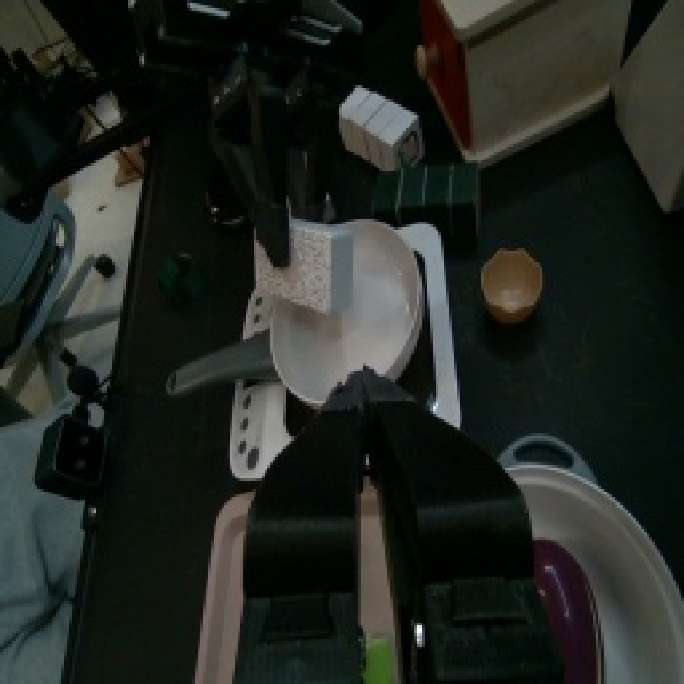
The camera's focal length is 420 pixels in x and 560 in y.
Q: what is distance of the spot at (567, 164) to the camera
A: 14.4 inches.
Q: Say which is more distant from the camera: the spot at (490, 589) or the spot at (175, 207).
A: The spot at (175, 207).
Q: How far away from the viewer does the spot at (220, 113) sit?
A: 7.7 inches.
Q: The spot at (220, 113) and the spot at (490, 589): distance?
A: 7.4 inches.
